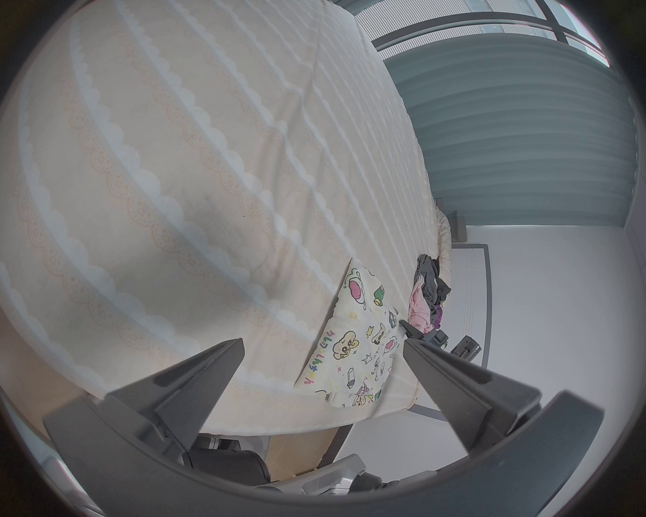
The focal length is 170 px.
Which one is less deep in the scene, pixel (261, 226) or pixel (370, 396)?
pixel (261, 226)

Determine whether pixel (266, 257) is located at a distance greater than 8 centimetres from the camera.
yes

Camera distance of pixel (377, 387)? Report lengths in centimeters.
32.4 centimetres

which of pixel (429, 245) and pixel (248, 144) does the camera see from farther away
pixel (429, 245)

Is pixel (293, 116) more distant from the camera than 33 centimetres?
no

